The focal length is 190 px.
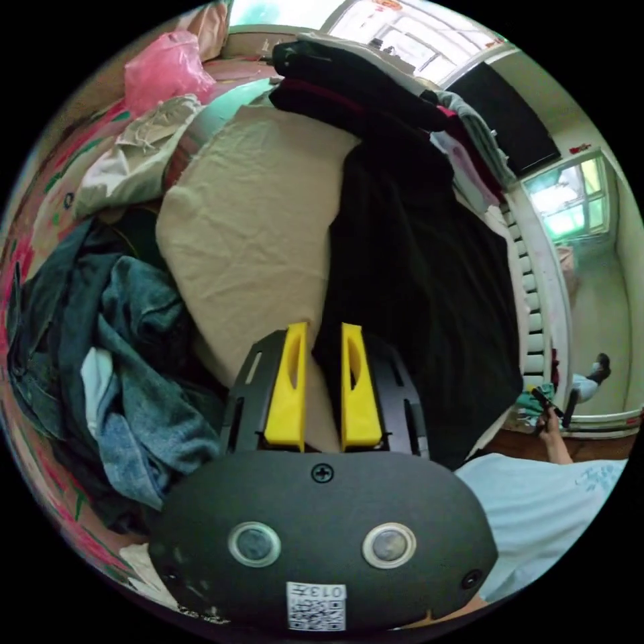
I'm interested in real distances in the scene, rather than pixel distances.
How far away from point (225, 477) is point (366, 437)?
5.0cm

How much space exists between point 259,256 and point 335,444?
206 mm

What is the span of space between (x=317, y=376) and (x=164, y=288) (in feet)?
0.562

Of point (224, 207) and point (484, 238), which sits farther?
point (484, 238)

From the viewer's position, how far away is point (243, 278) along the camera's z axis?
0.160 metres

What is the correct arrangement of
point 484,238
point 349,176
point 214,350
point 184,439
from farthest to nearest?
point 484,238
point 349,176
point 214,350
point 184,439

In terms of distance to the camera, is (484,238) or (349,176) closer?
(349,176)

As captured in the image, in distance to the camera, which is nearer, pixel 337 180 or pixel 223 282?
pixel 223 282

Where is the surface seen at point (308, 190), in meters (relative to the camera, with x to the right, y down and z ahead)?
(-0.021, -0.166, 0.193)

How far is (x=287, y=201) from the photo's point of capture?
18.2 centimetres

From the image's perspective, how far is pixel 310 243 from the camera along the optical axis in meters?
0.186

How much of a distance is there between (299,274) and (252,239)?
0.059 m

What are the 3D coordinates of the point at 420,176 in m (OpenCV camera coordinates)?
(0.163, -0.260, 0.238)

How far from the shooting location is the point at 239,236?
6.32 inches

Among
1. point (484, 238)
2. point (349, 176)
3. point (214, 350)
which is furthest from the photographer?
point (484, 238)

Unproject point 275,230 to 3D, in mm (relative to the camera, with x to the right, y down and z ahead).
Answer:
(-52, -99, 174)

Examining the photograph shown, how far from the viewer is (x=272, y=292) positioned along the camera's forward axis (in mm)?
168

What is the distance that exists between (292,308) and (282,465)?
14.2 cm

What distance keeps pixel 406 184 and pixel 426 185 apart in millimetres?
52

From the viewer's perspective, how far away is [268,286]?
0.549 ft

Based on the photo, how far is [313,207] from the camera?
19.2cm

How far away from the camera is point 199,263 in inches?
5.71

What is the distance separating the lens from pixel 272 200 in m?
0.175
